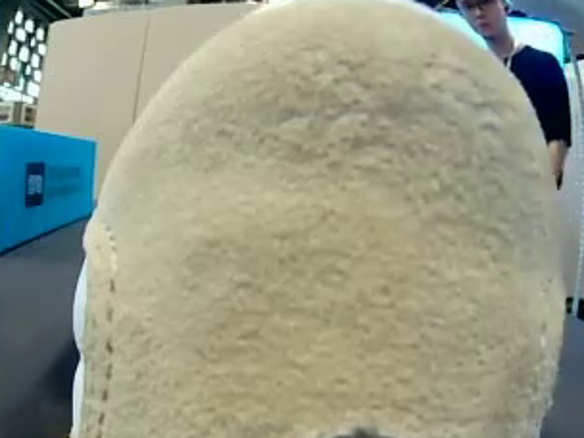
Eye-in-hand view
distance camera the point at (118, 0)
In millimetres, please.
It's 5431 mm away.

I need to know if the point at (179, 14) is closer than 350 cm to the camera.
yes

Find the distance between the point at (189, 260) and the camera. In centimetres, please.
That's 4.8 cm.

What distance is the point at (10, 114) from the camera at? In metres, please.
3.282 m from the camera.

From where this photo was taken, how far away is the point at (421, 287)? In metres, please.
Maybe 0.047 m.

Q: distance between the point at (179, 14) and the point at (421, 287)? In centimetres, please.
Roughly 259.8 cm in a straight line.

